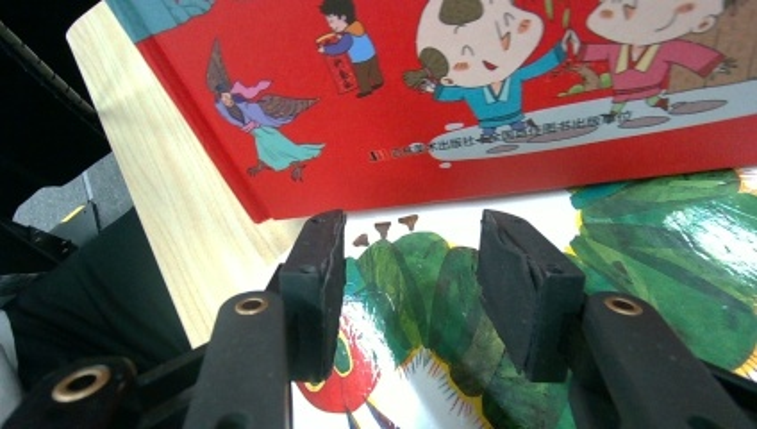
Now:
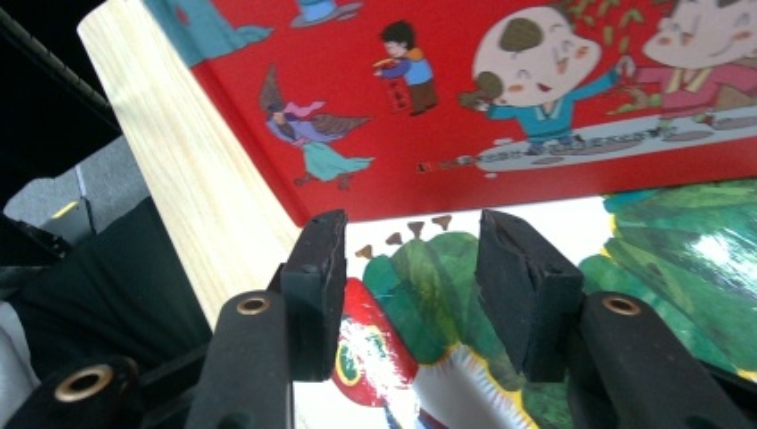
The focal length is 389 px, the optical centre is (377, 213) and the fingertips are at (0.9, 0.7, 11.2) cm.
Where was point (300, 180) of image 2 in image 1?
[253, 169]
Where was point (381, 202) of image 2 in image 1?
[335, 195]
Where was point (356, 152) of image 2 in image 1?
[306, 138]
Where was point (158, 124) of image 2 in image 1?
[140, 128]
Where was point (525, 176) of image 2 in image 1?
[481, 166]
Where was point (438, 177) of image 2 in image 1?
[391, 167]
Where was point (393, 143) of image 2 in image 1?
[343, 129]
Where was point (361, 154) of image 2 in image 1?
[312, 140]
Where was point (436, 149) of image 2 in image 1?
[387, 135]
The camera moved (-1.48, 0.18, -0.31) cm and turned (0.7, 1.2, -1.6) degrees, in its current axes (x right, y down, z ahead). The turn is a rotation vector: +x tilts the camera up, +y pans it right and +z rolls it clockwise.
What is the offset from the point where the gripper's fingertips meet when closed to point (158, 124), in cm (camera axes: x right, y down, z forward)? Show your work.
Same point in image 1: (140, 128)
Lens distortion: small
Corrected for the turn = (140, 128) rotated by (-0.7, -1.2, 1.6) degrees = (132, 125)
Parallax in x = 132 − 158 = -26 px
Pixels from centre = 132 − 377 = -245 px
Depth = (focal length × move right − pixels from centre × move ahead) / parallax = (389 × (-1.48) − (-245) × (-0.31)) / (-26) = (-575.72 − 75.95) / (-26) = -651.67 / (-26) = 25.1 cm
Right of the camera ≈ -14.3 cm
Down from the camera ≈ -5.8 cm
Offset = (right, down, depth) − fingertips = (-14.3, -5.8, 25.1) − (0.9, 0.7, 11.2) = (-15.2, -6.5, 13.9) cm
Between the fingers? no
